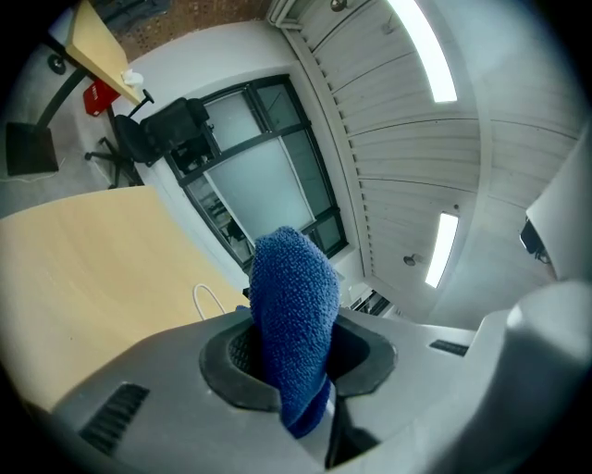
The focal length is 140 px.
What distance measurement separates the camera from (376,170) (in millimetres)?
1899

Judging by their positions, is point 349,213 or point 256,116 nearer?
point 256,116

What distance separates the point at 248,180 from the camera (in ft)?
6.550

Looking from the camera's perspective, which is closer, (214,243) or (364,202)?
(214,243)

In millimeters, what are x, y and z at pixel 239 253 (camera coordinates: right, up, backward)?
(-1028, -274, -2357)

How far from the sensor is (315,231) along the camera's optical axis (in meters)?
2.868

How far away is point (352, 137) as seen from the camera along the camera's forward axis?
1.851 metres

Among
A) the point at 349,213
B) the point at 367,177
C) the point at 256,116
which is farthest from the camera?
the point at 349,213

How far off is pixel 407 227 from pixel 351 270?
1.745 m

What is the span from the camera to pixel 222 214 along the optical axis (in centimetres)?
202.7

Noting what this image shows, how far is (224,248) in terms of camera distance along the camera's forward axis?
216.7 cm

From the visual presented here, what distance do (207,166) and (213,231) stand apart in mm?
975

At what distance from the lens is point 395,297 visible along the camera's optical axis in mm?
2893

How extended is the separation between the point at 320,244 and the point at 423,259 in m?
2.017

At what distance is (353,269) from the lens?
3.338m

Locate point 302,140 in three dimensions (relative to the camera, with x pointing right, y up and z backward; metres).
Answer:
(0.101, 1.723, -2.170)

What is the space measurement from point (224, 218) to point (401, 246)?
3152 millimetres
